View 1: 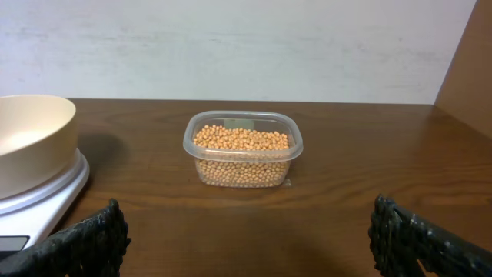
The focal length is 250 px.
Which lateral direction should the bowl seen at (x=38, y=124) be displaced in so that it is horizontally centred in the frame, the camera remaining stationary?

Right.

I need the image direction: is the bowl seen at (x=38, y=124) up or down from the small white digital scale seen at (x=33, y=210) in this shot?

Up.

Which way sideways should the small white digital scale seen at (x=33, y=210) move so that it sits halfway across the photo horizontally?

Right.

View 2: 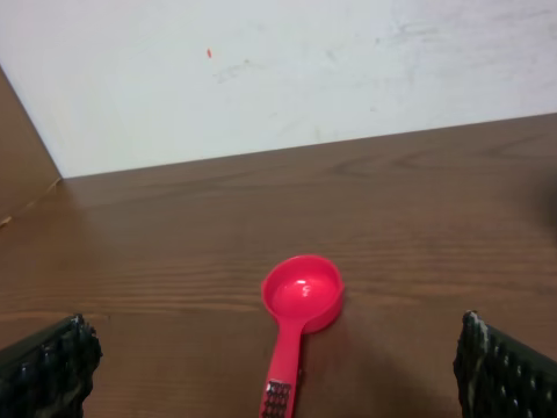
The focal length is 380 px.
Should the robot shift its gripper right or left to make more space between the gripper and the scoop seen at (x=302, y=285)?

Left.

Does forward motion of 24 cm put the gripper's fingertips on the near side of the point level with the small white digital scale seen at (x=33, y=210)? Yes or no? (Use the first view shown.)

No.

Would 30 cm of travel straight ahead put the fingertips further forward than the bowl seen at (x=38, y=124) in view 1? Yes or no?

Yes.

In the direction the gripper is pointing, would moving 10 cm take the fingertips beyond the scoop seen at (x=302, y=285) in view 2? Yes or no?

No.

